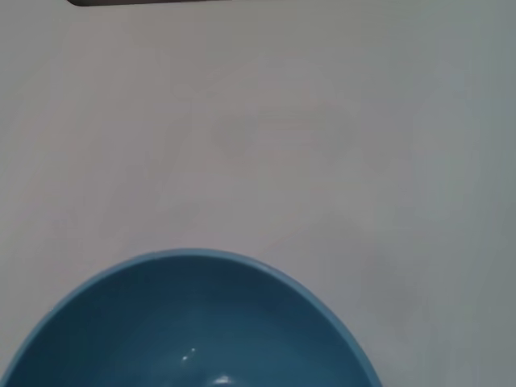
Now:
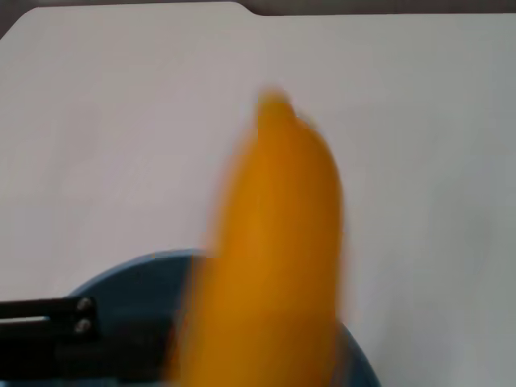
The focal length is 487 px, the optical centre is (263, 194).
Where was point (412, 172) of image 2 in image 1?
[202, 138]
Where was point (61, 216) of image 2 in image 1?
out of view
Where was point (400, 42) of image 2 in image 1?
[196, 27]
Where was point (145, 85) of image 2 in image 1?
out of view
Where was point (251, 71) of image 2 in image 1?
[64, 58]
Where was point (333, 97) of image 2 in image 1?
[138, 77]
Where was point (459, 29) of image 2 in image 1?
[244, 14]
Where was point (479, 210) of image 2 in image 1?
[252, 164]
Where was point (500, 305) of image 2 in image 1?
[262, 238]
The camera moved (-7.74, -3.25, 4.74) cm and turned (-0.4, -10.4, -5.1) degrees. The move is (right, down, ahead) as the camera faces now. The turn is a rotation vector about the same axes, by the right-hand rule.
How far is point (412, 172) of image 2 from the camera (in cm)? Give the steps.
Match in image 1: (202, 138)
Lens distortion: small
Without the rotation = (202, 138) rotated by (0.4, 10.4, 5.1) degrees = (296, 134)
Shift in x = 296 − 412 = -116 px
Pixels from centre = 296 − 263 = 33 px
Depth = (focal length × move right − pixels from centre × move ahead) / shift = (487 × (-7.74) − 33 × 4.74) / (-116) = (-3769.38 − 156.42) / (-116) = -3925.8 / (-116) = 33.8 cm
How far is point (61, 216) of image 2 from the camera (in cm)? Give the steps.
Match in image 1: out of view, so can't triangulate
Estimated depth ≈ 40.1 cm
